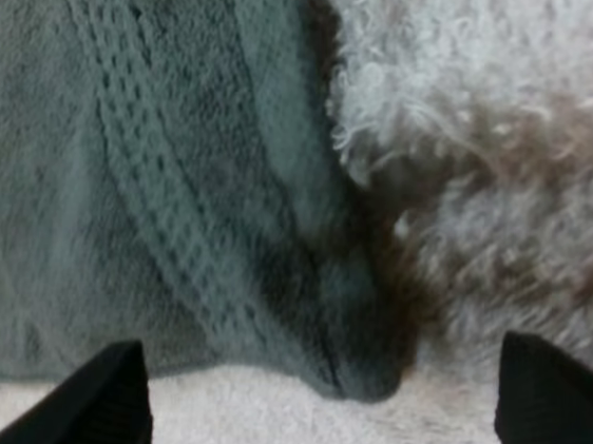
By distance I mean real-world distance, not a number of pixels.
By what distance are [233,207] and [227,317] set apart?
0.034 meters

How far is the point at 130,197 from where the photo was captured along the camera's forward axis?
0.178 meters

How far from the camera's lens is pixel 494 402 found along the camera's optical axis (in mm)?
134

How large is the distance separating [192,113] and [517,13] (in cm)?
7.7

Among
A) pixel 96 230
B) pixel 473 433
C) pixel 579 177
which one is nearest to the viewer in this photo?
pixel 579 177

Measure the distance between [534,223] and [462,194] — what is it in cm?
1.4

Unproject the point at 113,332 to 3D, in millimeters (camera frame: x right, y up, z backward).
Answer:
(-59, -36, -209)

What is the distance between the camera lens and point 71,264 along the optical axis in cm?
20.8

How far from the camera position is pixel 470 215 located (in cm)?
12.2

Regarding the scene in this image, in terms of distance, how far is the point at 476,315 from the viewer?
12.9 cm

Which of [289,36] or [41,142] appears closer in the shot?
[289,36]

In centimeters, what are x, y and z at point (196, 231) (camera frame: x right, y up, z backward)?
(-2.6, -0.2, -16.6)

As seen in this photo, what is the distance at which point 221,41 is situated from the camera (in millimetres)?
139

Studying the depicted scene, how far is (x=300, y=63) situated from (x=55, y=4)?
85 mm

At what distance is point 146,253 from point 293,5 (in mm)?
88

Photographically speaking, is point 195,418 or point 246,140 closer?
point 246,140

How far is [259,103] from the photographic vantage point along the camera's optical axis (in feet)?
0.454

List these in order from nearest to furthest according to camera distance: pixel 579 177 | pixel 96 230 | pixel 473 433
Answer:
pixel 579 177, pixel 473 433, pixel 96 230

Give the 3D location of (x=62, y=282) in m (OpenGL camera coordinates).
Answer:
(-0.079, -0.020, -0.216)

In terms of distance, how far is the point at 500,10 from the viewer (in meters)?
0.106

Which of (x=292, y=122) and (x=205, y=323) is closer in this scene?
(x=292, y=122)

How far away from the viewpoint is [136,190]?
0.175 metres

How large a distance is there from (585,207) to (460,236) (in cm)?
2.4
